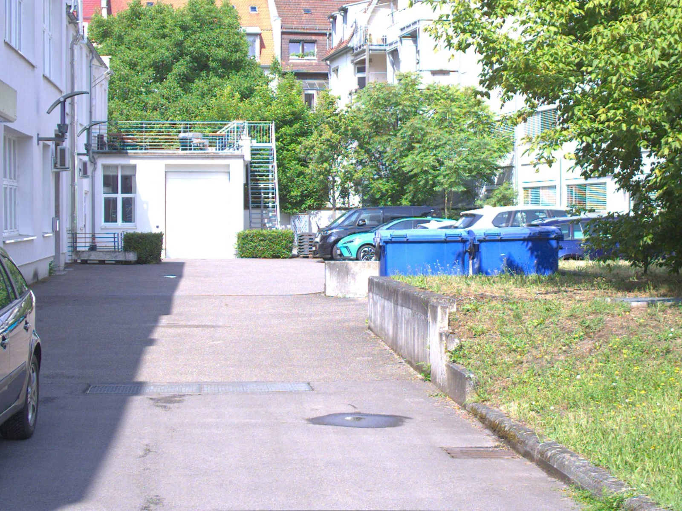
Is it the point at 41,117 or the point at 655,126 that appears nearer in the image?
the point at 655,126

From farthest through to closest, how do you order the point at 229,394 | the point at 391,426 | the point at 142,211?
the point at 142,211, the point at 229,394, the point at 391,426

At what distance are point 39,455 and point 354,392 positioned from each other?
464 centimetres

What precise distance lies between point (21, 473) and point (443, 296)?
7460mm

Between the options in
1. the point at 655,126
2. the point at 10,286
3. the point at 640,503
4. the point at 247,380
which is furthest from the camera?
the point at 247,380

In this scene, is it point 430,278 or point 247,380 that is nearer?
point 247,380

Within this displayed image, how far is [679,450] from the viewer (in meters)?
9.23

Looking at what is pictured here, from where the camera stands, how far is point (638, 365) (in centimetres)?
1204

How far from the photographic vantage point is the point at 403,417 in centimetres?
1222

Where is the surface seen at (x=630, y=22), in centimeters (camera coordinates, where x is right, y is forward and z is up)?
(288, 1455, 231)

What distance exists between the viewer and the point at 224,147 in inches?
2598

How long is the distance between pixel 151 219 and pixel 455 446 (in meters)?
45.6

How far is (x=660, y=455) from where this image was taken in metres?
9.15

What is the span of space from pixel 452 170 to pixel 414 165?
2.42 metres

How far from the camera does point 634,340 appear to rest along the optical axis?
42.6ft

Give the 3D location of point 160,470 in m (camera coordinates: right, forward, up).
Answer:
(-1.18, 9.52, -1.39)

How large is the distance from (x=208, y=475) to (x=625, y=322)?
5.60 meters

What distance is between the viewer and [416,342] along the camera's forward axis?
1601 centimetres

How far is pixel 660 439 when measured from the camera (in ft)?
31.7

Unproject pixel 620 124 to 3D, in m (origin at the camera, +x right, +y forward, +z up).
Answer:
(2.69, 14.04, 1.26)

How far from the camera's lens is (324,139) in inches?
2439

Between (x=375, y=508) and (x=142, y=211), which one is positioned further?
(x=142, y=211)

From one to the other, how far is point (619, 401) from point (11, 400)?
15.9 feet
